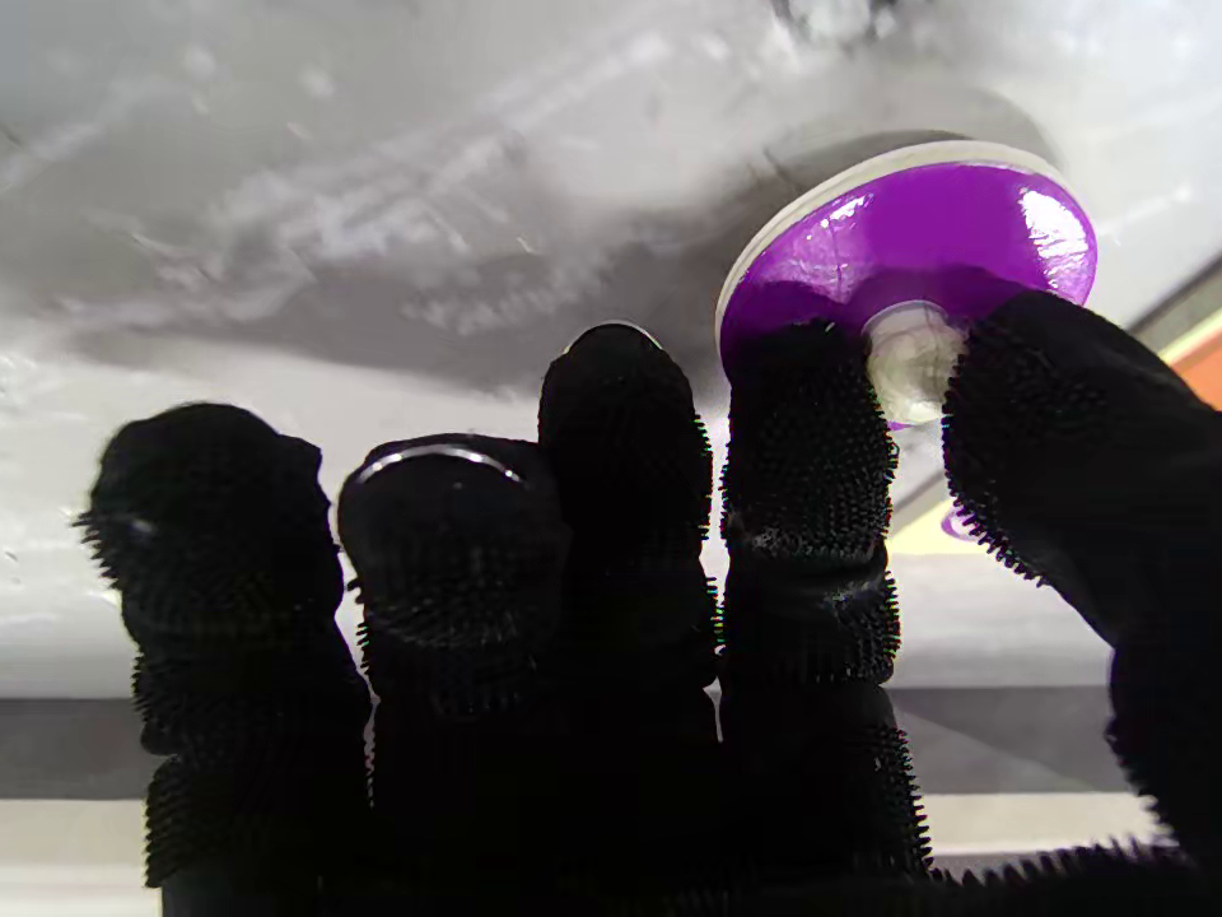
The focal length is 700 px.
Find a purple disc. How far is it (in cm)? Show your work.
Position in the image: (959, 233)
Edges: (738, 281), (1089, 219)
Apparent span = sqrt((1089 - 738)^2 + (281 - 219)^2) = 356 px
Actual span ≈ 3.8 cm
Distance from the camera = focal length * actual span / apparent span = 700 * 3.8 / 356 = 7.5 cm
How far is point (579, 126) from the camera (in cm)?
6.9
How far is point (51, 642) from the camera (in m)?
0.261
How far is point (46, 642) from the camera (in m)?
0.261
